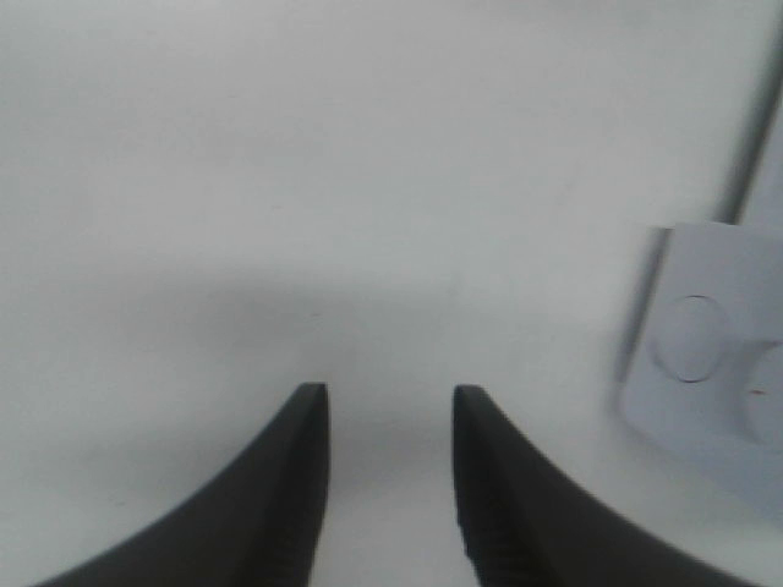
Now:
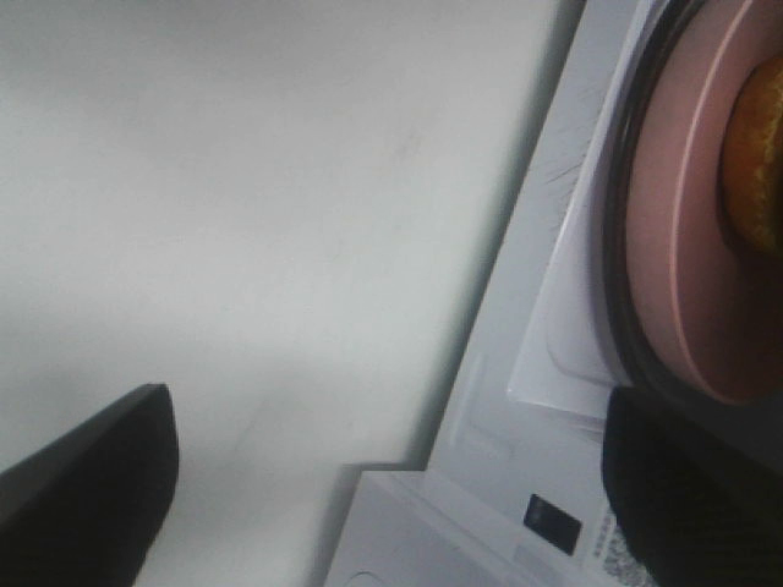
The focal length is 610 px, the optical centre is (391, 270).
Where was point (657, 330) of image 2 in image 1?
out of view
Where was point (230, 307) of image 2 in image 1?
[552, 77]
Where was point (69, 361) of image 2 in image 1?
[440, 126]
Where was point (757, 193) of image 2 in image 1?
out of view
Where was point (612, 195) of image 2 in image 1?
out of view
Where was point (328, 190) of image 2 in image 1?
out of view
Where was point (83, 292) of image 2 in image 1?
[444, 69]
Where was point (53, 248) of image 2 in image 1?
[421, 34]
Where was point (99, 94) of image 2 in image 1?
out of view
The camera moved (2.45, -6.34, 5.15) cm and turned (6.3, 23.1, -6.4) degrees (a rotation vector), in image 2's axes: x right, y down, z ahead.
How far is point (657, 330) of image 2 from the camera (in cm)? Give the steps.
In image 1: out of view, so can't triangulate
Depth: about 25.4 cm
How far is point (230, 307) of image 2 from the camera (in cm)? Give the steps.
In image 1: (552, 77)
Lens distortion: small
Corrected for the turn = (552, 77) rotated by (-6.3, -23.1, 6.4) degrees = (317, 158)
Parallax in y = 158 - 307 = -149 px
Pixels from centre = 158 - 270 = -112 px
Depth = (focal length * move down - pixels from centre * move ahead) / parallax = (610 * (-6.34) - (-112) * 5.15) / (-149) = (-3867.4 - (-576.8)) / (-149) = -3290.6 / (-149) = 22.1 cm
